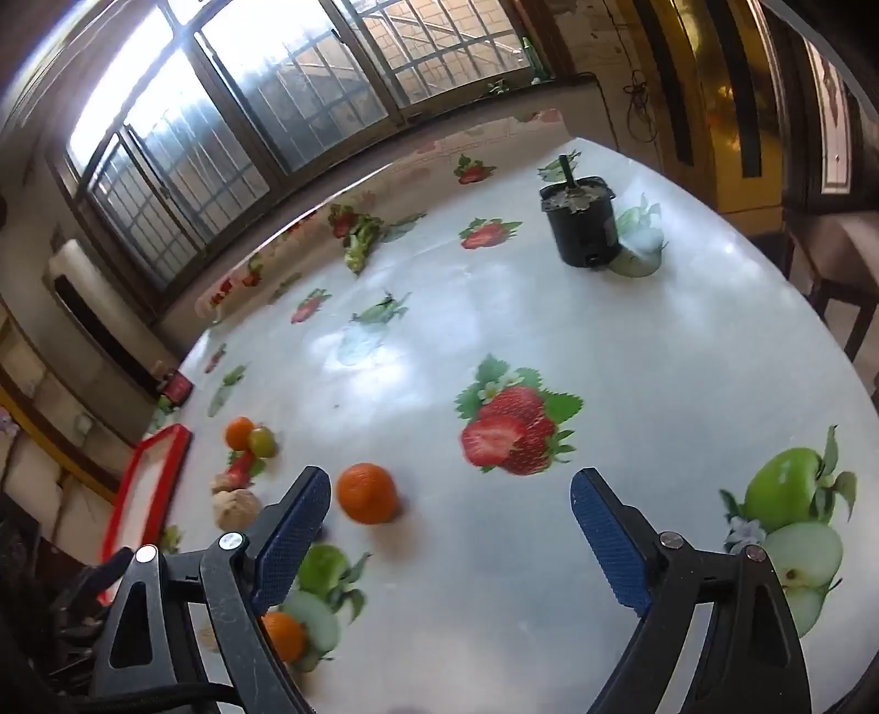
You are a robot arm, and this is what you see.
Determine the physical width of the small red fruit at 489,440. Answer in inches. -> 1.5in
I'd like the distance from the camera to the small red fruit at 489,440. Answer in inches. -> 7.7in
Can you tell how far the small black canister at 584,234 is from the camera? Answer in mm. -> 230mm
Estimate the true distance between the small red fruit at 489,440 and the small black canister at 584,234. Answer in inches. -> 6.8in
